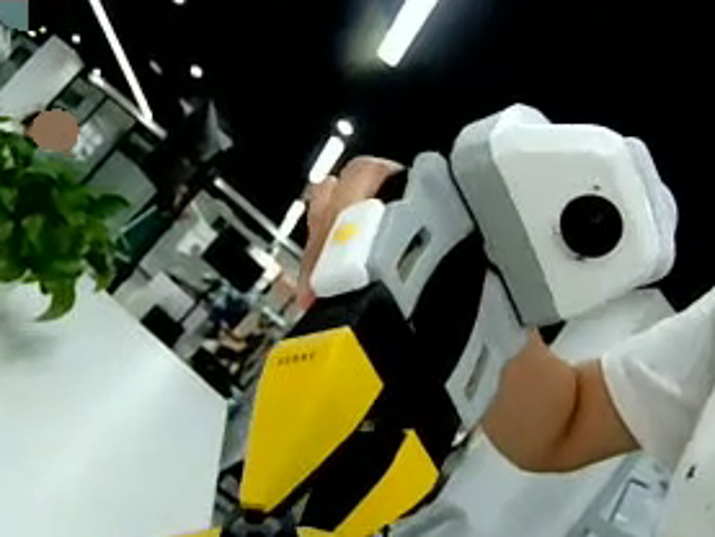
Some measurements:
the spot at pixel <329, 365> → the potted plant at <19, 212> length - 67.6 cm.
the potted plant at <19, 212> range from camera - 62.9 cm.
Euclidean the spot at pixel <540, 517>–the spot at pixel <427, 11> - 254.0 cm.
